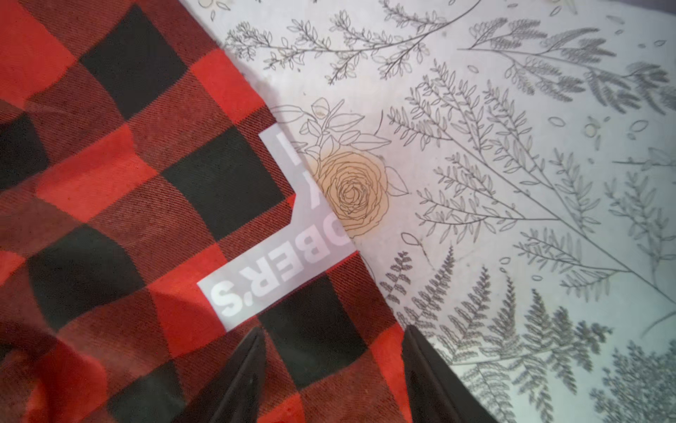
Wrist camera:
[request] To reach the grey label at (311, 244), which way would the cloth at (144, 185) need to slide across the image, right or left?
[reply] right
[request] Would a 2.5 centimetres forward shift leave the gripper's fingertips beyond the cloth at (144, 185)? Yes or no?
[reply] no
